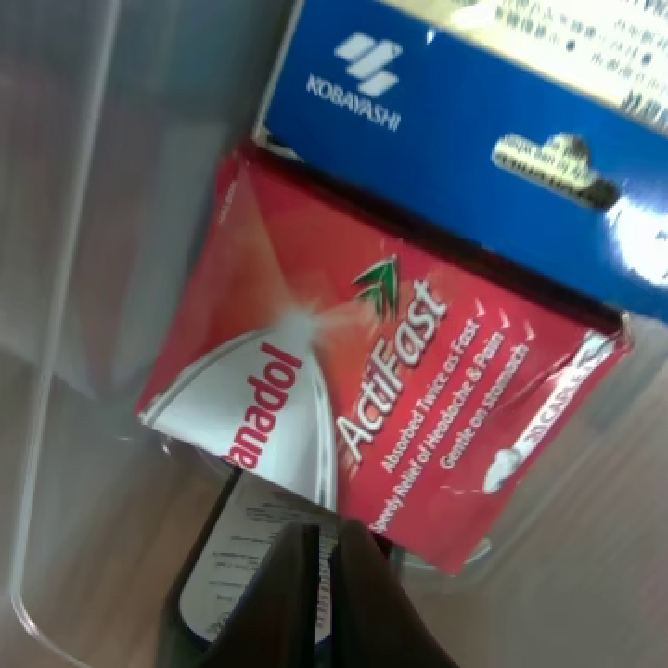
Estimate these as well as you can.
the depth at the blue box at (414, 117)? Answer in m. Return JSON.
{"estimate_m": 0.101}
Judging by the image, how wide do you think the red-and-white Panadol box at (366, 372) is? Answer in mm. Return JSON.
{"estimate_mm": 77}
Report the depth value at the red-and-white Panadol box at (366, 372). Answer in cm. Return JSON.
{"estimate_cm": 11.7}
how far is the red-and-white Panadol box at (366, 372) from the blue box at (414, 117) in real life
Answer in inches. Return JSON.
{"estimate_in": 1.9}
